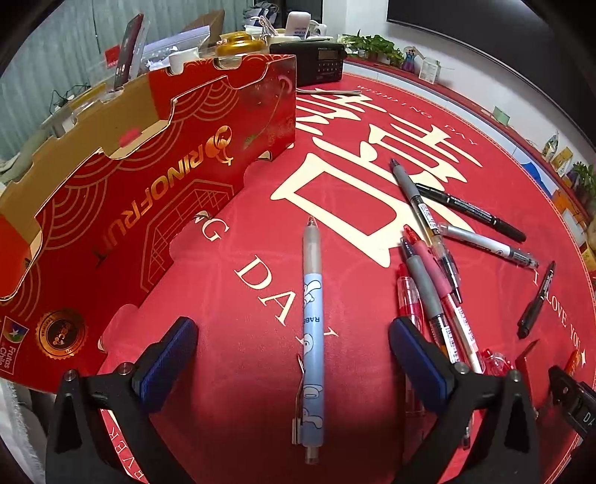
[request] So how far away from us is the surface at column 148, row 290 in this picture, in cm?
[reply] 12.1 cm
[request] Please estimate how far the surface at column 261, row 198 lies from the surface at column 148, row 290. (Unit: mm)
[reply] 103 mm
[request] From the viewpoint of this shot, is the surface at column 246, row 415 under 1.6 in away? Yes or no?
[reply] No
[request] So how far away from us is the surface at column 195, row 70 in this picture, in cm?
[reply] 17.9 cm
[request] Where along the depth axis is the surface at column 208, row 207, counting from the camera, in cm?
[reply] 14.5 cm
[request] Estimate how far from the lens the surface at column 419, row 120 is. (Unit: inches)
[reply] 10.8 in
